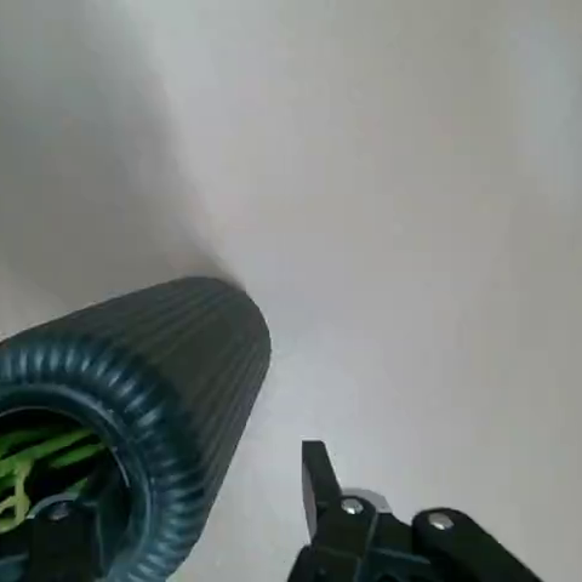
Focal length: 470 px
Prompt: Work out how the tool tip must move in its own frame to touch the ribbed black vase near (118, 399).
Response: Left by 0.027m, up by 0.028m, back by 0.022m

